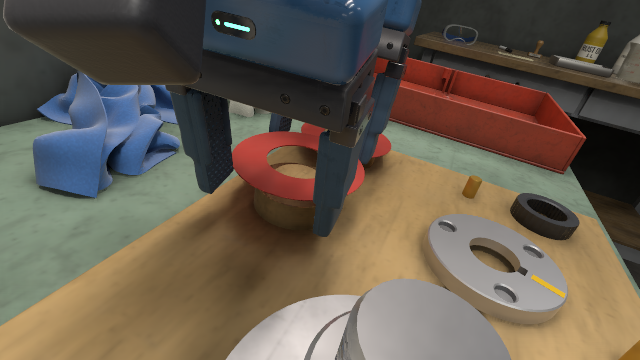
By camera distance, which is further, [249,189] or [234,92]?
[249,189]

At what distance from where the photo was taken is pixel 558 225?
0.978 feet

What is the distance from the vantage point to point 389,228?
276 mm

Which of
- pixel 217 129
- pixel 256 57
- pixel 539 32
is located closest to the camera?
pixel 256 57

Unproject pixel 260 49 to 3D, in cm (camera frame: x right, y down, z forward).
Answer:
(-2.3, -5.0, 12.6)

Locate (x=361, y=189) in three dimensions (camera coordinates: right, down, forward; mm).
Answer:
(41, 9, 323)

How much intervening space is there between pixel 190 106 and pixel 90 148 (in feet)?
0.461

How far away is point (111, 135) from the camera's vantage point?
0.288 meters

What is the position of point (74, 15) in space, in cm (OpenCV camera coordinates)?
(-3.8, -2.5, 5.0)

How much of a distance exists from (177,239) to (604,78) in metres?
1.743

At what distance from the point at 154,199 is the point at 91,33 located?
24.7 centimetres

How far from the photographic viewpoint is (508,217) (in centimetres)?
32.6

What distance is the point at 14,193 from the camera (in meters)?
0.251

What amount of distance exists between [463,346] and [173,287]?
16.9cm

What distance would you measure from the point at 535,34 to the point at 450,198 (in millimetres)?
2020

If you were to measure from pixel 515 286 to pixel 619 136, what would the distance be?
7.530 feet

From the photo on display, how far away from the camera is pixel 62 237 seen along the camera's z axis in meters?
0.223

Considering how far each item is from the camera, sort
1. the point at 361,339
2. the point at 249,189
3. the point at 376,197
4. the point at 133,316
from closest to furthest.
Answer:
the point at 361,339, the point at 133,316, the point at 249,189, the point at 376,197

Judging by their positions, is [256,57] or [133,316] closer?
[256,57]

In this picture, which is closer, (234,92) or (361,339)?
(361,339)

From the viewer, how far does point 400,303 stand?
3.00 inches

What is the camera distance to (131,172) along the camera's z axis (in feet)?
0.964

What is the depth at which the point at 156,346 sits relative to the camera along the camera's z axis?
16.1 centimetres
